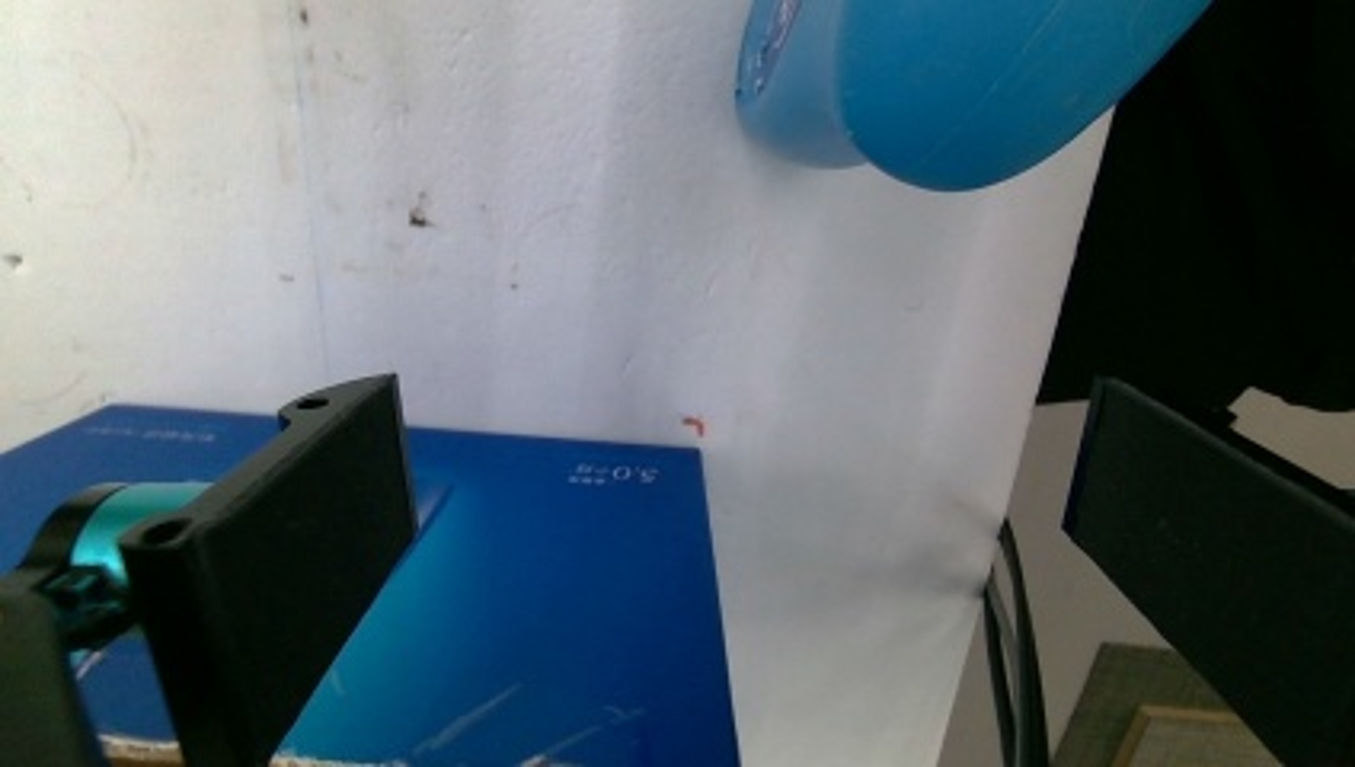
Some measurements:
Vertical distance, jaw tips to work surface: 17 centimetres
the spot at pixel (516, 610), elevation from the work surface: 11 centimetres
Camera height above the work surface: 27 centimetres
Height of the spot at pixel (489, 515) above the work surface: 7 centimetres
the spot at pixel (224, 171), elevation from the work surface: 0 centimetres
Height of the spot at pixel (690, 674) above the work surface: 13 centimetres
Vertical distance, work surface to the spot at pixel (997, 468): 0 centimetres
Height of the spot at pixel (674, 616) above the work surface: 11 centimetres
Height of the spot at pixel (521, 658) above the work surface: 13 centimetres
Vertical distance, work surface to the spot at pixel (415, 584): 11 centimetres
